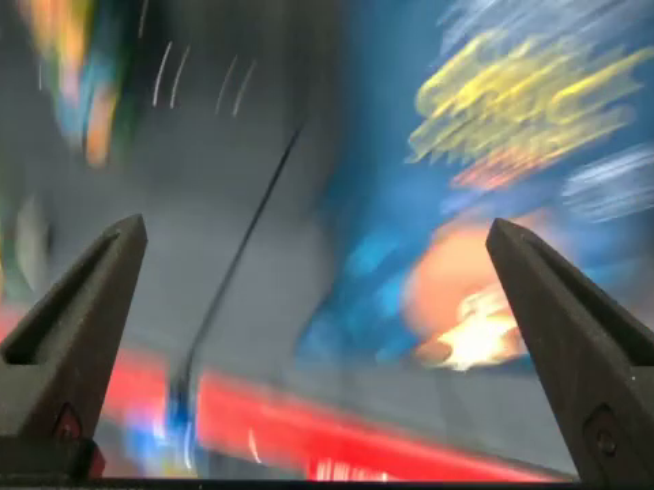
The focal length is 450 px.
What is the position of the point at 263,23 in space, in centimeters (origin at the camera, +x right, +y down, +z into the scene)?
(-6.0, -20.7, 40.9)

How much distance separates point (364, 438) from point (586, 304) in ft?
0.724

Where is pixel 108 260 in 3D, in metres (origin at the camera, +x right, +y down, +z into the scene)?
(-0.050, 0.004, 0.097)

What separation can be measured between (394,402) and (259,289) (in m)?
0.123

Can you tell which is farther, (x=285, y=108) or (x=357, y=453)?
(x=285, y=108)

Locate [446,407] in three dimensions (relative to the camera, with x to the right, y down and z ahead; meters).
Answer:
(0.077, 0.106, 0.297)

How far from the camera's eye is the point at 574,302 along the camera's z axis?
0.315 ft

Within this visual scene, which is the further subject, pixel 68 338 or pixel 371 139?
pixel 371 139

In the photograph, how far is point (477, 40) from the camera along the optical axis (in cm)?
23.9

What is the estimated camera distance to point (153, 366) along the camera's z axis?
11.52 inches

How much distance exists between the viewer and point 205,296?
323 millimetres

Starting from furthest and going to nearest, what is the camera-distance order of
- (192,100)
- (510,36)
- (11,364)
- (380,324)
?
(192,100), (380,324), (510,36), (11,364)

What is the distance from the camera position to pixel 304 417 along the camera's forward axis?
0.288 meters

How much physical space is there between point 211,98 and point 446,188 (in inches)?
10.23

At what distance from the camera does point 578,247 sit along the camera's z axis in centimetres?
28.3

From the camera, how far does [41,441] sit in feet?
0.192

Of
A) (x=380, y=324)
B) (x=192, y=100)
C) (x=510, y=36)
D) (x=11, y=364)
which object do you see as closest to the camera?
(x=11, y=364)

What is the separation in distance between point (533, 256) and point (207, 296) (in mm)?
255

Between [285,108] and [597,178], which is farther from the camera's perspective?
[285,108]

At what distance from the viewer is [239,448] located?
0.880ft

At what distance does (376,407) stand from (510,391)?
0.300 feet

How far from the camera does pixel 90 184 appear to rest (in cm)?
37.6

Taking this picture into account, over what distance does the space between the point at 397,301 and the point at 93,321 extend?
0.227 meters
